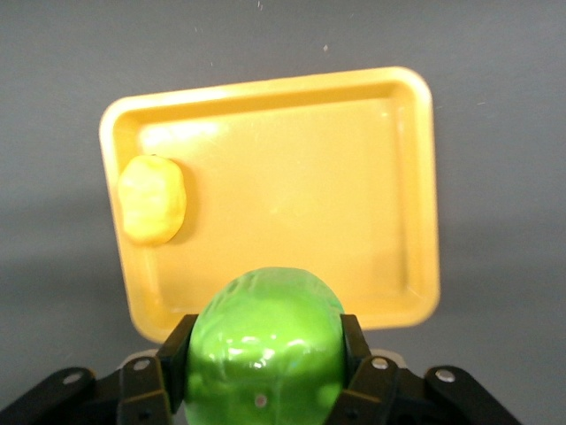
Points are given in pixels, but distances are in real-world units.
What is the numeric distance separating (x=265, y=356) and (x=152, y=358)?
0.039 metres

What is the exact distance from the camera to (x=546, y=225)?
373 mm

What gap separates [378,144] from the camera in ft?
1.190

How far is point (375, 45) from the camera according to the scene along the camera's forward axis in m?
0.351

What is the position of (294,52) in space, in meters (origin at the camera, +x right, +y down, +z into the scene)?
(0.010, -0.167, 0.354)

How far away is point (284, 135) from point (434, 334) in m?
0.284

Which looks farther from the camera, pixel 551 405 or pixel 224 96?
pixel 551 405

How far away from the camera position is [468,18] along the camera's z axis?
345 millimetres

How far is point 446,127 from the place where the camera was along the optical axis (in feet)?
1.184

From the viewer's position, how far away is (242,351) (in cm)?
11.6

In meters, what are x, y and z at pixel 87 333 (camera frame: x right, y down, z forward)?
(-0.236, 0.142, 0.403)

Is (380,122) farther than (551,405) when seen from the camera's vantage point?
No

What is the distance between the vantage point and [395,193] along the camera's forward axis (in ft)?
1.209

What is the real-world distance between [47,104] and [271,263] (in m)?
0.298

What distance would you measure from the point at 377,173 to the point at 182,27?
0.255 m

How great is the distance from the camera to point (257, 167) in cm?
36.9

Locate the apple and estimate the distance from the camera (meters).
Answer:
(266,336), 0.119 meters

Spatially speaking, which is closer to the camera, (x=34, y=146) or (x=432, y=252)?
(x=432, y=252)
